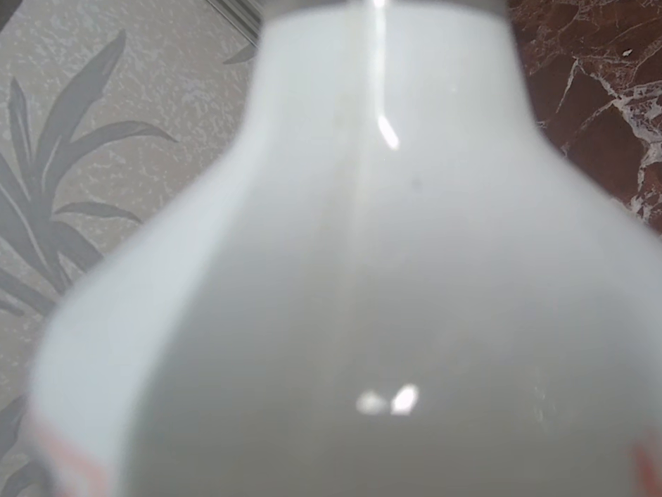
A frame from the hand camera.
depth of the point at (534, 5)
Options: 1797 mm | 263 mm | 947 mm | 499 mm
499 mm
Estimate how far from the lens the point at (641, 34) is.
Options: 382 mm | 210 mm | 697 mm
382 mm
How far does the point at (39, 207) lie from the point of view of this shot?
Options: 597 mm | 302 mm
597 mm
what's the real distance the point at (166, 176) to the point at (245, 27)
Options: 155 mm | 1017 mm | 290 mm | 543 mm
290 mm
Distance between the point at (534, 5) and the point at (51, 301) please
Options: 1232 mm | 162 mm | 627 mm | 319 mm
627 mm
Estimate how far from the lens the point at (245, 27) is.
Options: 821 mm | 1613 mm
821 mm
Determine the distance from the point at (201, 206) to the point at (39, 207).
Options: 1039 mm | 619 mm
619 mm
